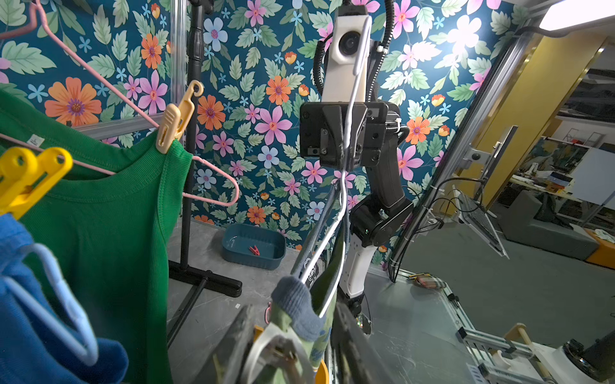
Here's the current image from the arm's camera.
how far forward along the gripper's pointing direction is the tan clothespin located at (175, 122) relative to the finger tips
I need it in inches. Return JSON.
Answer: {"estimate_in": 5.8}
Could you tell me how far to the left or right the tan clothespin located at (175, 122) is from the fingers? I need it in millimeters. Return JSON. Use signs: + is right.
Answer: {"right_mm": -115}
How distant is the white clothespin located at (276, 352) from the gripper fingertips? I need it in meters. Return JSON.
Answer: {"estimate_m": 0.025}
